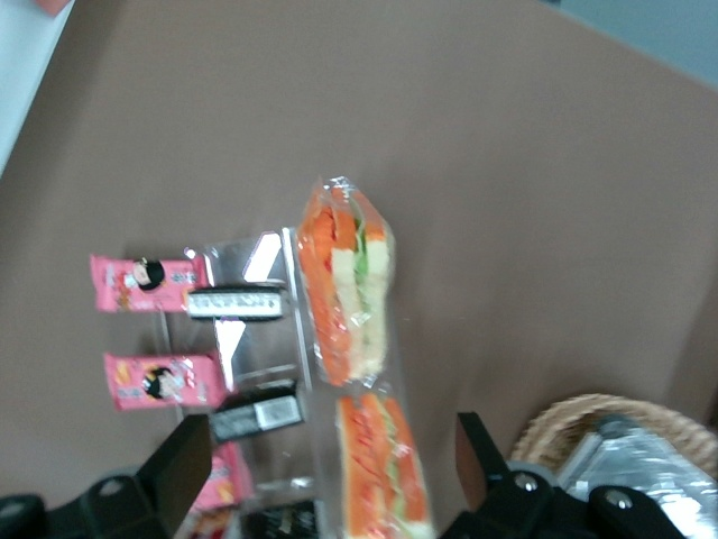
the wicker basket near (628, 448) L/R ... right
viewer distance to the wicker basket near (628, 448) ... 42.8 cm
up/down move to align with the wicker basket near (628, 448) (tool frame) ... 15.9 cm down
